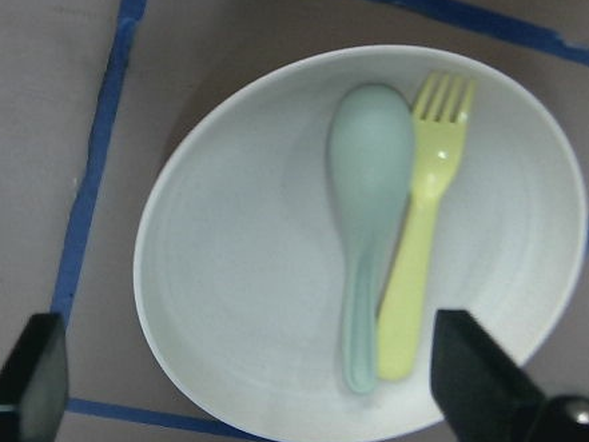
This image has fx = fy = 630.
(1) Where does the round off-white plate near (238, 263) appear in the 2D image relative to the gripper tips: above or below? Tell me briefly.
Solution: In the 2D image, the round off-white plate near (238, 263) is above the gripper tips.
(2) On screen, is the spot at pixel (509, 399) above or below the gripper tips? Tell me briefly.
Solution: In the picture, the spot at pixel (509, 399) is below the gripper tips.
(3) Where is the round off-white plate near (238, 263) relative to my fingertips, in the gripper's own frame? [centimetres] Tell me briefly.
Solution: Go 0.2 centimetres right, 2.9 centimetres down and 12.7 centimetres forward.
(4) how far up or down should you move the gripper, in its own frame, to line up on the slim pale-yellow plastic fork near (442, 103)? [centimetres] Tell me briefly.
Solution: It's 4.7 centimetres up.
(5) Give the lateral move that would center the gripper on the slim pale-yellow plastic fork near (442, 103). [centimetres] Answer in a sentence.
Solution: Laterally, the slim pale-yellow plastic fork near (442, 103) lies away from the gripper tips by 8.4 centimetres right.
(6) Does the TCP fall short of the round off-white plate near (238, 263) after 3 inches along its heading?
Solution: yes
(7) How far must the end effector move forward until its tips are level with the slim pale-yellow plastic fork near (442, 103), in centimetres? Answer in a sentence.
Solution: The slim pale-yellow plastic fork near (442, 103) lies ahead of the gripper tips, along the gripper axis, by 10.9 centimetres.
